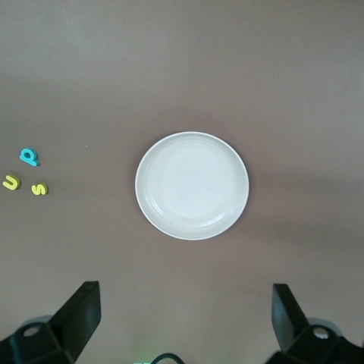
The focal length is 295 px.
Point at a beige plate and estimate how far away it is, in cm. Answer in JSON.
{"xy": [192, 186], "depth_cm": 53.7}
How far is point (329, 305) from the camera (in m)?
0.60
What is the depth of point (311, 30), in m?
0.46
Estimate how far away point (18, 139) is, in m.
0.52
